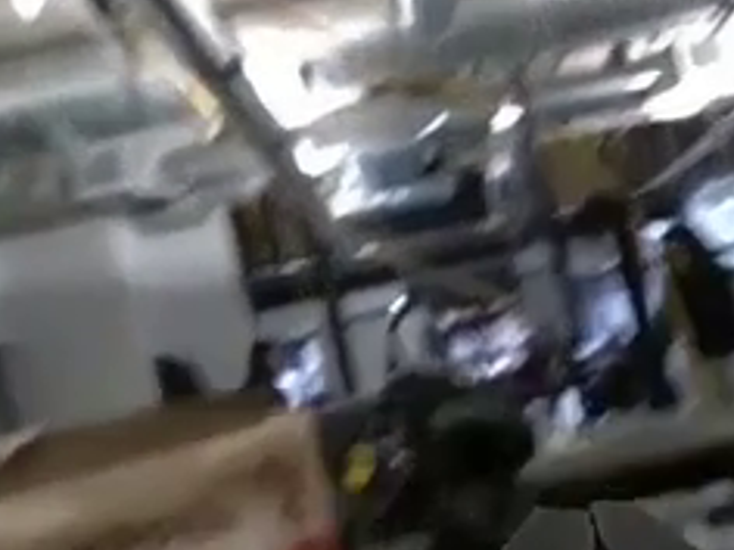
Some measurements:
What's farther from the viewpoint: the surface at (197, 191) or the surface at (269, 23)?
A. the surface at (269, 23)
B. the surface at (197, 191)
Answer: B
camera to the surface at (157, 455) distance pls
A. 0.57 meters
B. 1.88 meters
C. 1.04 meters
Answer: A
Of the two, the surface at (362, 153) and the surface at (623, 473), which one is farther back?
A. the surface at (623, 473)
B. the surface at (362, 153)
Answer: B
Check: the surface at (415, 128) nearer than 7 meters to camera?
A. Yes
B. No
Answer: A
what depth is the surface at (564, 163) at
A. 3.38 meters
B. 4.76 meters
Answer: B
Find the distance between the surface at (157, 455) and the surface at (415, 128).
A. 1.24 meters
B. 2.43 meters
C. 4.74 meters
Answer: C
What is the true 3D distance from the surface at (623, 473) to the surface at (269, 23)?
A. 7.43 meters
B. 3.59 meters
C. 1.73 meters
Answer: B
